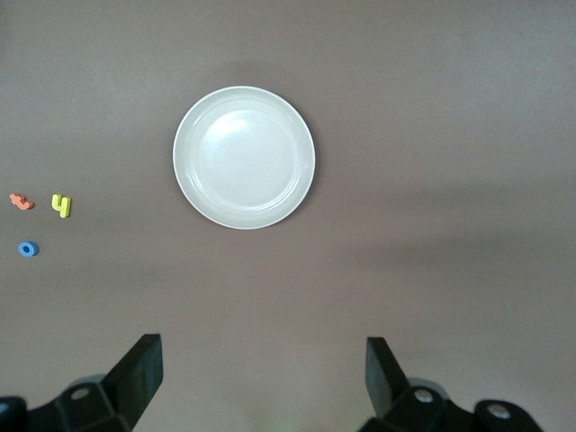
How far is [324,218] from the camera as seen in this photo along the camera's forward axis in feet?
1.725

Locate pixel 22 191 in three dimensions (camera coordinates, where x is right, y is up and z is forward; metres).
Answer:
(-0.416, 0.041, 0.534)

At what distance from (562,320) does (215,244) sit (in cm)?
56.5

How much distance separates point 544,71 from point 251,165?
1.369 ft

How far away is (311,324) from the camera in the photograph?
572 mm

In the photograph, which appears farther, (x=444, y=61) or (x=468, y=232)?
(x=468, y=232)

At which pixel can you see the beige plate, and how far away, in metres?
[187, 185], 0.504 metres

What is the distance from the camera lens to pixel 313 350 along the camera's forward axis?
0.585m

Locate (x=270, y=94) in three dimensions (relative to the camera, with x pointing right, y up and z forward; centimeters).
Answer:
(-2.7, 16.3, 46.3)

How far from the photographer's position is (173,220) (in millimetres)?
537

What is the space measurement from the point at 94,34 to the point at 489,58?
1.757 feet

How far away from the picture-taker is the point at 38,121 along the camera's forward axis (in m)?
0.506

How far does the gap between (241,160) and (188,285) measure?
0.732ft

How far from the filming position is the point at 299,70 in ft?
1.558

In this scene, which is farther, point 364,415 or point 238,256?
point 364,415

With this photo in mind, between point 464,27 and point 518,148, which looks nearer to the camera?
point 464,27

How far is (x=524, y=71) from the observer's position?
463 mm

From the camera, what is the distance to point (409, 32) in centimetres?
45.7
